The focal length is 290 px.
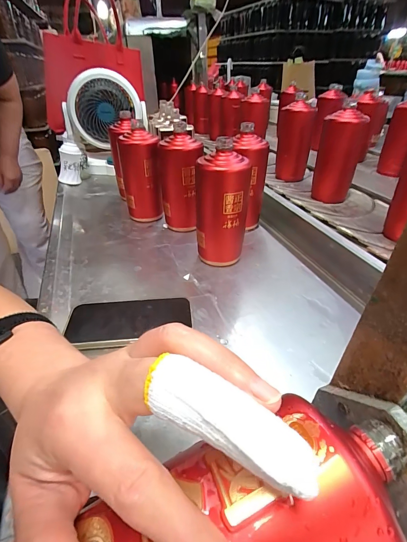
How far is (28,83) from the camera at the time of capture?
1.424 meters

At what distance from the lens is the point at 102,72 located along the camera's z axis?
2.432 ft

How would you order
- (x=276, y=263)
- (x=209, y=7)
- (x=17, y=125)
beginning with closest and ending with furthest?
(x=276, y=263), (x=17, y=125), (x=209, y=7)

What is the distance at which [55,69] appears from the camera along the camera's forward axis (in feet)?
2.988

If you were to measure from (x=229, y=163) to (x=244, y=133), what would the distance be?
15.0 centimetres

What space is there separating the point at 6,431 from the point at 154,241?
1.194 ft

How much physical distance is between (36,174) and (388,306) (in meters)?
1.200

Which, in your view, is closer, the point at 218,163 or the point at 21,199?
the point at 218,163

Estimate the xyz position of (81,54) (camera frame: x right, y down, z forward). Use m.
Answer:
(-0.353, -0.626, 0.831)

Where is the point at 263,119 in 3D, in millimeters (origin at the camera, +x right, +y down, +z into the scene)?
(256, -648, 1230)

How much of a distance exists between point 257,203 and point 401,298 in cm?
46.6

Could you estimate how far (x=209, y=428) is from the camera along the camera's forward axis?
9.5 centimetres

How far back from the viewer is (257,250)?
1.772ft

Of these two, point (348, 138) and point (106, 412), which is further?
point (348, 138)

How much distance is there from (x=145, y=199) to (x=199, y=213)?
0.145 meters

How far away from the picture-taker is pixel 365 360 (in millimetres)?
171

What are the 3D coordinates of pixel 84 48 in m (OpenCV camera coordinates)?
(-0.336, -0.625, 0.810)

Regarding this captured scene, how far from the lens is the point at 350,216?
1.898 feet

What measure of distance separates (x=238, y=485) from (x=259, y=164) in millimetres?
498

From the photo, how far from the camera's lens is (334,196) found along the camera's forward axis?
647 mm

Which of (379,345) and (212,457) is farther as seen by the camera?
(379,345)

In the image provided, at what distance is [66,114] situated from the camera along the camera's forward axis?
0.811m

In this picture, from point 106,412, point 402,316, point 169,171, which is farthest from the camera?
point 169,171
